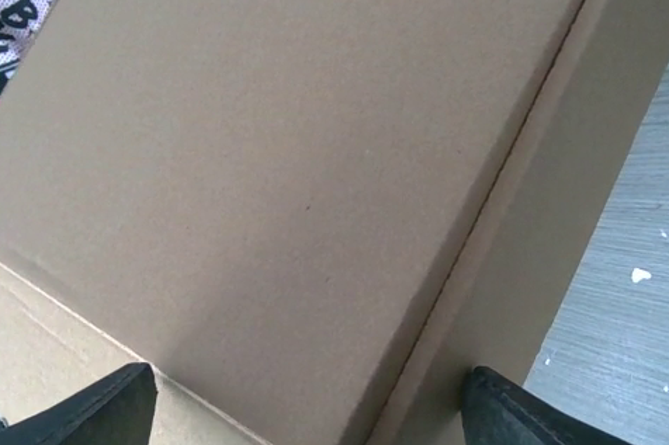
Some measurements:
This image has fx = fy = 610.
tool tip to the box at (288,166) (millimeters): 50
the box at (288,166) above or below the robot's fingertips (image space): above
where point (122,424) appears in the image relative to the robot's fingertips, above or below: below
